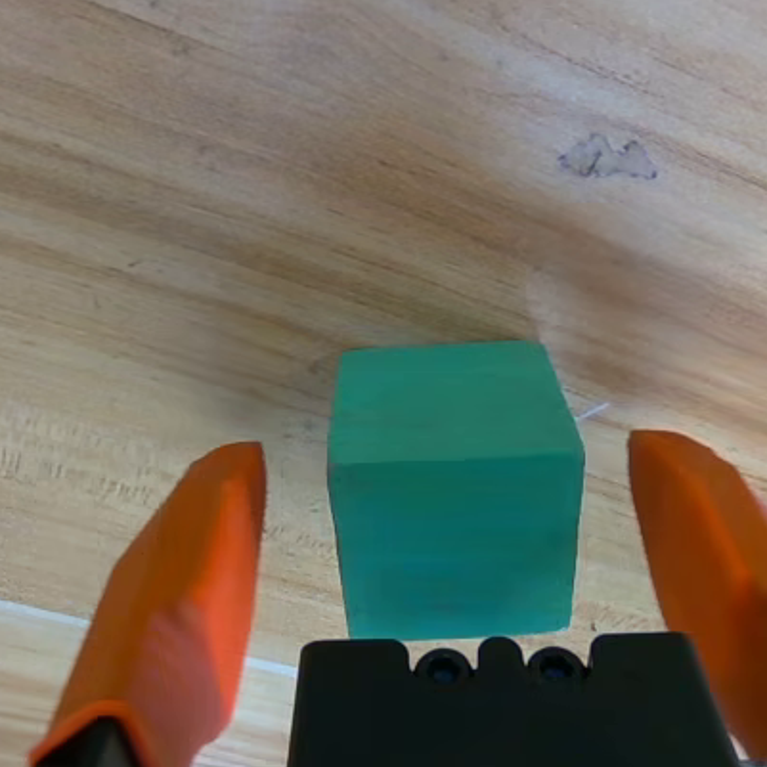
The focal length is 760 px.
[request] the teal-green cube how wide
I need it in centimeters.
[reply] 3.8
